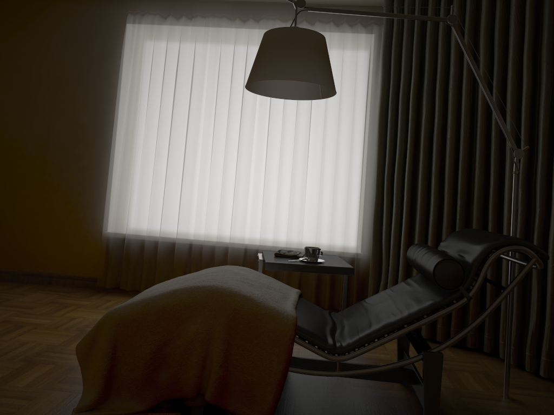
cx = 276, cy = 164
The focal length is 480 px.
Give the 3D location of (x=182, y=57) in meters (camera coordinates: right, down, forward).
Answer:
(-0.77, -0.88, 3.91)

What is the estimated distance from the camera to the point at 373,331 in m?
1.89

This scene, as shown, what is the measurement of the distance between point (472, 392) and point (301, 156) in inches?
78.6

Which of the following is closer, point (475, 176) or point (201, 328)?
point (201, 328)

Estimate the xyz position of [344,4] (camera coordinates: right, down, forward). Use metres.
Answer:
(0.55, -1.31, 3.90)

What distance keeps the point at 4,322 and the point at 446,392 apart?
2.54m

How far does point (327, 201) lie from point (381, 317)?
5.87ft

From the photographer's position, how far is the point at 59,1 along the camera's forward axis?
4120 mm

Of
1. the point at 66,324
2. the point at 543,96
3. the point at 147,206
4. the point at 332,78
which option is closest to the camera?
the point at 332,78

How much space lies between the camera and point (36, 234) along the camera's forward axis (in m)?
4.00

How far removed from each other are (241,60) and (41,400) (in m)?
2.74

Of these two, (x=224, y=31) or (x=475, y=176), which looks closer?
(x=475, y=176)

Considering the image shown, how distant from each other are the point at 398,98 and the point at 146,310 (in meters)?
2.42

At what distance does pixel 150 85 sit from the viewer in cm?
390

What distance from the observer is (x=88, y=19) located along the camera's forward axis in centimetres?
409

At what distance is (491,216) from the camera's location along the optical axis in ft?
9.71

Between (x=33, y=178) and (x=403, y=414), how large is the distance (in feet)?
11.2

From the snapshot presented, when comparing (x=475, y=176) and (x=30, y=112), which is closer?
(x=475, y=176)

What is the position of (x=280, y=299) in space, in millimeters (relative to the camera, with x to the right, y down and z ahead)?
(15, 592, 2090)

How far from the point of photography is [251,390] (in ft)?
6.08

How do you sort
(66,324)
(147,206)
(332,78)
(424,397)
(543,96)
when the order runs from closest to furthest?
(424,397), (332,78), (543,96), (66,324), (147,206)

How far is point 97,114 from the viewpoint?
4.02 metres

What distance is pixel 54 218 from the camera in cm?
400
